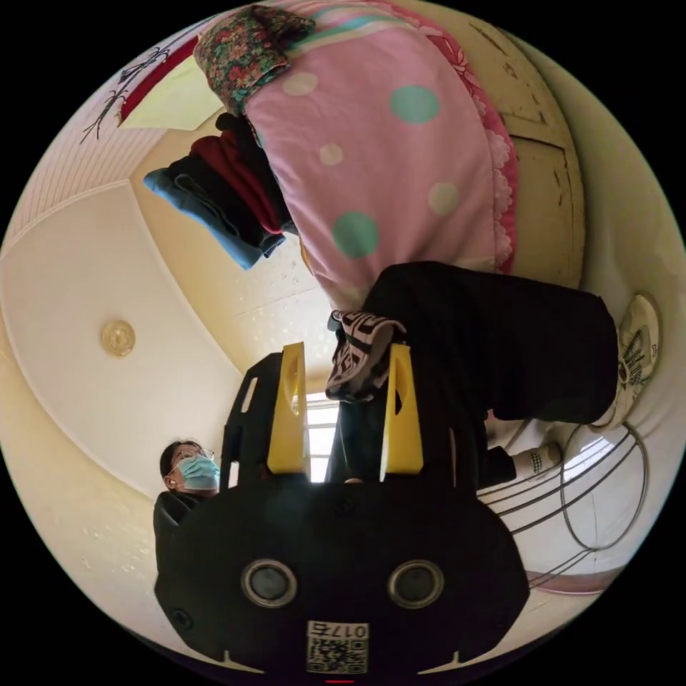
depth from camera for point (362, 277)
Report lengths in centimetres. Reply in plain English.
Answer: The camera is separated from point (362, 277) by 26.6 centimetres.
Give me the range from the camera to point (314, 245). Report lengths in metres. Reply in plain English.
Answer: Point (314, 245) is at a depth of 0.249 metres.
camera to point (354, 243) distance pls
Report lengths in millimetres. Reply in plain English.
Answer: The camera is separated from point (354, 243) by 239 millimetres.
